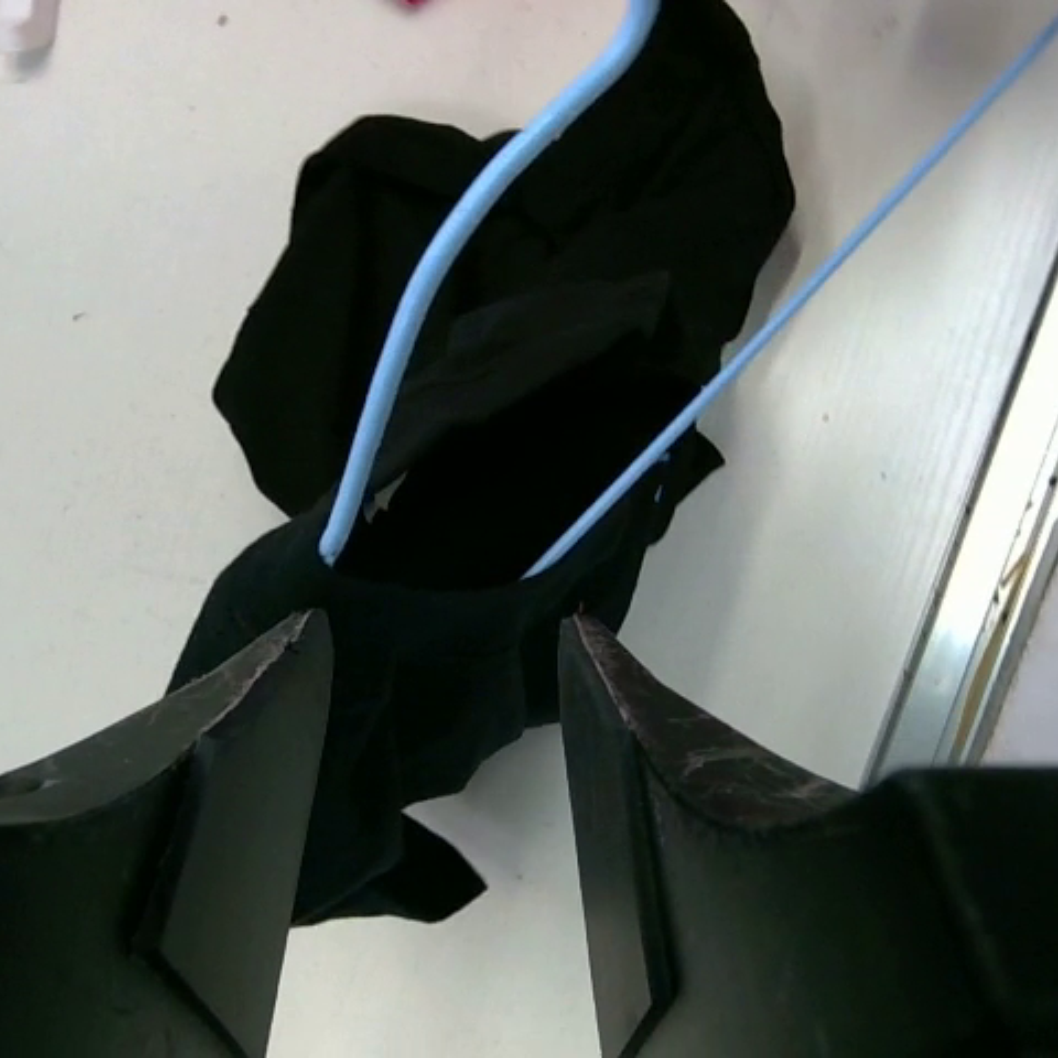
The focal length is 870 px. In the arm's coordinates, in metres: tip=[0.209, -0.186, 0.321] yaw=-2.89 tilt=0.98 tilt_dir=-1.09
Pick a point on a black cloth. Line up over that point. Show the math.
Black cloth: pixel (629, 188)
Spot straight below the gripper: (664, 602)
Gap right in the picture ≈ -0.011 m
Gap up in the picture ≈ 0.208 m
Picture right, in the arm's axes = (cos(yaw), sin(yaw)) = (cos(-2.89), sin(-2.89)) = (-0.969, -0.249)
Picture up, in the arm's axes = (-sin(yaw), cos(yaw)) = (0.249, -0.969)
Move = gap right · picture right + gap up · picture up = -0.011 · (-0.969, -0.249) + 0.208 · (0.249, -0.969) = (0.062, -0.199) m
Target = tip + move = (0.209, -0.186) + (0.062, -0.199) = (0.271, -0.385) m
Distance to move = √(0.062² + (-0.199)²) = 0.208 m
Lined up already (within 0.02 m)? 0.208 ≥ 0.02, so no
